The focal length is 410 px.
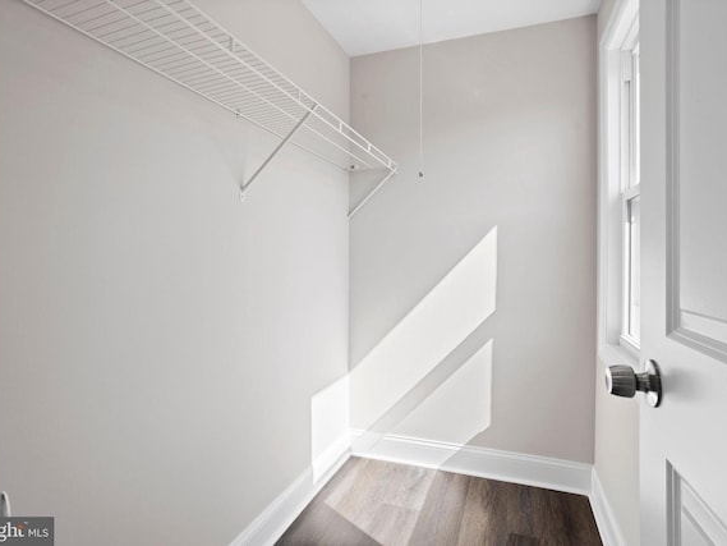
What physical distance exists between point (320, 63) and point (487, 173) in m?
1.01

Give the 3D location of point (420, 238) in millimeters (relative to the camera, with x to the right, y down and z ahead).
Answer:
(318, -190, 2262)

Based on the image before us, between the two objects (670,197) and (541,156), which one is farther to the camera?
(541,156)

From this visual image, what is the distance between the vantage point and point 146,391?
1.16 meters

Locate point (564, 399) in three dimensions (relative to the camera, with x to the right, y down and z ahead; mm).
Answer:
(994, 625, 2015)

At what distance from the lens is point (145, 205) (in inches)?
45.1

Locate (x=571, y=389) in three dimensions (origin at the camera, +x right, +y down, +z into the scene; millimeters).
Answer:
(1026, 571, 2002)

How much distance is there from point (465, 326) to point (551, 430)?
0.65 meters

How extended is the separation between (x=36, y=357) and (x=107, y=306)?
189 mm

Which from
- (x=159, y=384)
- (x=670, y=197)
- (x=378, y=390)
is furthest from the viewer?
(x=378, y=390)

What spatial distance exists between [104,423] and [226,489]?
595mm

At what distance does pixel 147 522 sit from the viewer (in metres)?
1.16

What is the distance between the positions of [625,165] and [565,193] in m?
0.30

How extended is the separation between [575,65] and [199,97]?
1739 millimetres

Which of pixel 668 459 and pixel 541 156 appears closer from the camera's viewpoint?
pixel 668 459

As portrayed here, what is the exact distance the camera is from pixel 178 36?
122 centimetres

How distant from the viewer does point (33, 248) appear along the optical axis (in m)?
0.89

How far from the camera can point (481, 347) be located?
2156 millimetres

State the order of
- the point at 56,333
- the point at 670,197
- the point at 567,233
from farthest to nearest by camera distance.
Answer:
the point at 567,233 > the point at 56,333 > the point at 670,197

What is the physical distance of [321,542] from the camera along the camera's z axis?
1667 millimetres

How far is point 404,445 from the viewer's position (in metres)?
2.30

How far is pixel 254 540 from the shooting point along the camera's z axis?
159 cm
